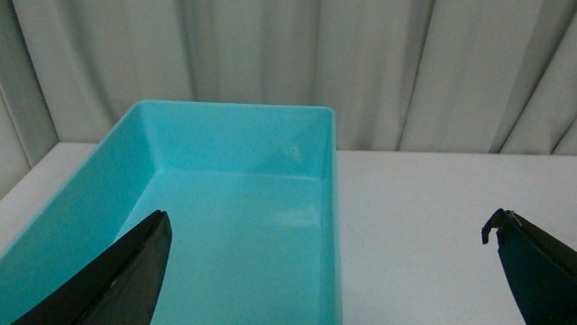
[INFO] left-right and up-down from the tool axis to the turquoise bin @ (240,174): left by 7.3cm / down by 24.6cm
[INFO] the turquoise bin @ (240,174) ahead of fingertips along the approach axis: 35.0cm
